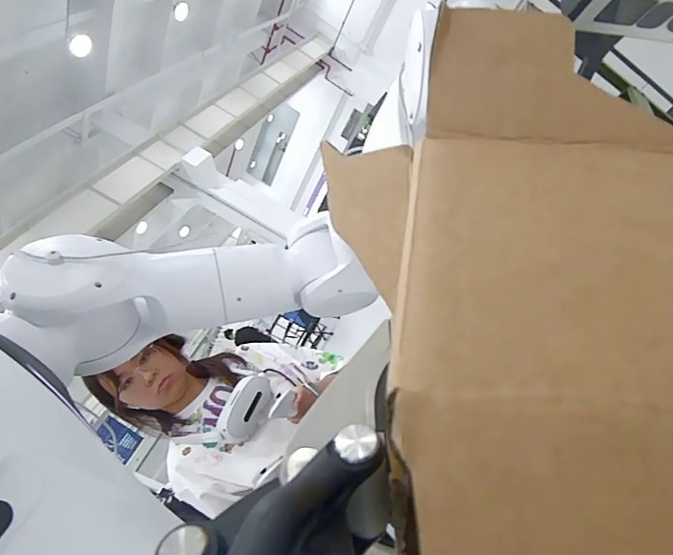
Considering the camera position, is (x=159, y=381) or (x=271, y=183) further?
(x=271, y=183)

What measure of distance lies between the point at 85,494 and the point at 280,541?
38.7 centimetres

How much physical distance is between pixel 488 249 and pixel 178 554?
0.07 meters

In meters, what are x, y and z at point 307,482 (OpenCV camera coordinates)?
(-0.005, 0.034, 0.077)

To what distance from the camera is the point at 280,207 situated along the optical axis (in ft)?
19.04

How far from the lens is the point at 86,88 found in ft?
16.51

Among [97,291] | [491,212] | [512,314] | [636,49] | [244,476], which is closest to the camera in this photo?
[512,314]

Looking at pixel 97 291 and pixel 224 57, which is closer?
pixel 97 291

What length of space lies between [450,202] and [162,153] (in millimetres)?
6102

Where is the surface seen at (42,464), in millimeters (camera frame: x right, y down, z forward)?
(-215, 136, 365)

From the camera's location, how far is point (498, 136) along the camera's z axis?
0.12 m

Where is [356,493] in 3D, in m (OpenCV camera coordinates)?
(0.003, 0.035, 0.075)

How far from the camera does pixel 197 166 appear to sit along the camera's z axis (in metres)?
5.64

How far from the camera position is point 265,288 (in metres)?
0.53

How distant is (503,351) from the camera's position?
6.5 centimetres

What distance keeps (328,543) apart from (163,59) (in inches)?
247.39

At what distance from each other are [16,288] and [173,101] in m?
6.07

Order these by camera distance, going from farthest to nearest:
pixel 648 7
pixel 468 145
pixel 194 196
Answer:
pixel 194 196 → pixel 648 7 → pixel 468 145

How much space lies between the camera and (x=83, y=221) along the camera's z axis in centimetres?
517.7

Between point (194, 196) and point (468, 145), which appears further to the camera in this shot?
point (194, 196)

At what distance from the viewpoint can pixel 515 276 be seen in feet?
0.26

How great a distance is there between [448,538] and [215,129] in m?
6.36

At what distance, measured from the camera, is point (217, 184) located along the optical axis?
5.77 m
